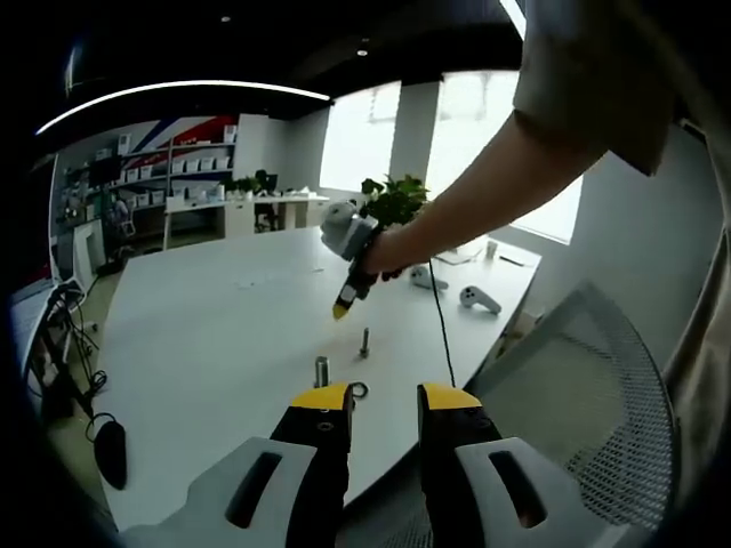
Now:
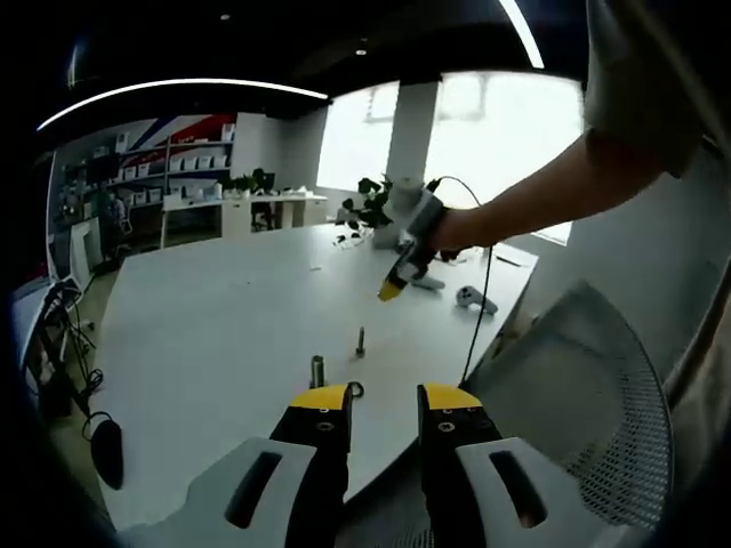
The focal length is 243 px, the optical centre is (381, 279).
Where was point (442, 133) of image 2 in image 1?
[444, 132]
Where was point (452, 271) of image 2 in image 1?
[456, 271]
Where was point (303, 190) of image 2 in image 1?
[306, 190]
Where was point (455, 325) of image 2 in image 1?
[458, 326]
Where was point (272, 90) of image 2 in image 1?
[273, 92]
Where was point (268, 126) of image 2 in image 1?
[271, 127]
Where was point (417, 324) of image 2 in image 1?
[420, 325]
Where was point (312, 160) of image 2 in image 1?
[314, 161]
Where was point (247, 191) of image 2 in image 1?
[249, 192]
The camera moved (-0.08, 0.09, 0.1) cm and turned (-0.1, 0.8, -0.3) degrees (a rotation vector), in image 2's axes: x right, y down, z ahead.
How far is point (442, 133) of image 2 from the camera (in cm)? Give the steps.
Same point in image 1: (444, 132)
Lens distortion: too large to triangulate
Estimated depth ≈ 252.5 cm
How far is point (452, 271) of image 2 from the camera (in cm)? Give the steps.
Same point in image 1: (456, 271)
Lens distortion: small
Without the rotation = (456, 271) rotated by (0.1, -0.8, 0.3) degrees = (452, 271)
Disparity in x = 452 - 452 = 0 px, too small to triangulate
Estimated depth ≈ 97.5 cm
